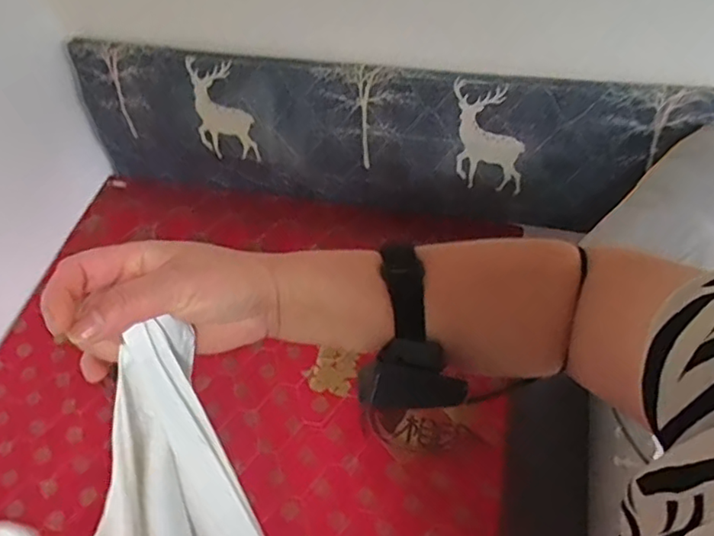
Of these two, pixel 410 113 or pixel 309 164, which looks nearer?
pixel 410 113

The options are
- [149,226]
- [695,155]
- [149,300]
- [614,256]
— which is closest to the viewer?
[149,300]

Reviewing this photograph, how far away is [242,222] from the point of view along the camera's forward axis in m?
1.651

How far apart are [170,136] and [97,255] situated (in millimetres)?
1297

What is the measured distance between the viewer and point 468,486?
121.1 cm

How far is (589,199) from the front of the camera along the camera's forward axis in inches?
53.99

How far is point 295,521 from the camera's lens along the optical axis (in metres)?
1.190

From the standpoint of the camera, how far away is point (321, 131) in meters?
1.442

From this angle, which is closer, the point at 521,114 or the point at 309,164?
the point at 521,114

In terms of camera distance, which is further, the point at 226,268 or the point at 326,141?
the point at 326,141

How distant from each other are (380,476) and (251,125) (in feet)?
2.832

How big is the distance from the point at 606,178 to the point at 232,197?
3.307 ft

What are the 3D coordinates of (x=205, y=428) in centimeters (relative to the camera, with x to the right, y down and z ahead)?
(-10.5, 11.2, 41.8)

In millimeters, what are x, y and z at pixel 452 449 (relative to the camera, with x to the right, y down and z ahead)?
(200, 380, 1252)

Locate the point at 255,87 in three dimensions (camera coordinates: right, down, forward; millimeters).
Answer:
(-238, -422, 1412)

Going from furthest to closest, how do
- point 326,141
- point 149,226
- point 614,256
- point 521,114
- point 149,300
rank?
point 149,226 > point 326,141 > point 521,114 > point 614,256 > point 149,300

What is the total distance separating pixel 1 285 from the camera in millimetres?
1588

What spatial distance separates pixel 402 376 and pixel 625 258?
6.55 inches

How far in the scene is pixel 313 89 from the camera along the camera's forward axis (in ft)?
4.561

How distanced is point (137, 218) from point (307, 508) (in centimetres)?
99.2

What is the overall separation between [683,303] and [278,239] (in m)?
1.281

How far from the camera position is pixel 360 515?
3.829 feet

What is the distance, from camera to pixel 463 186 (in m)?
1.444
